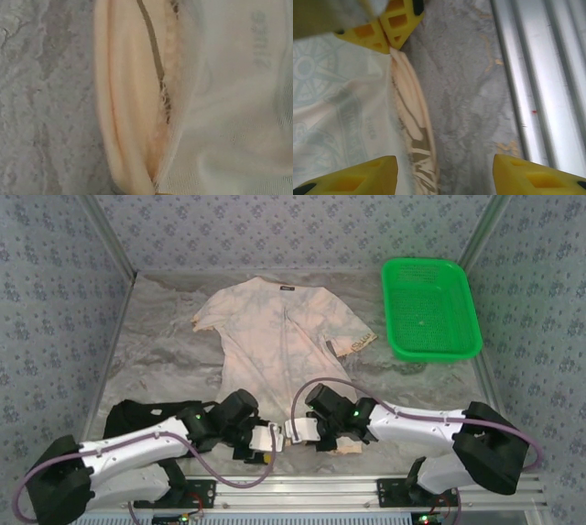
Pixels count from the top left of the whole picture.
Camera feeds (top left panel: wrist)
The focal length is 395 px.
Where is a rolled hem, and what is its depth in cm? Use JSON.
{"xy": [134, 80], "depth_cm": 9.9}
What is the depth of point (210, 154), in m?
0.13
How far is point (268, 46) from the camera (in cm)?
13.6
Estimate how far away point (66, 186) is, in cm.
12.2
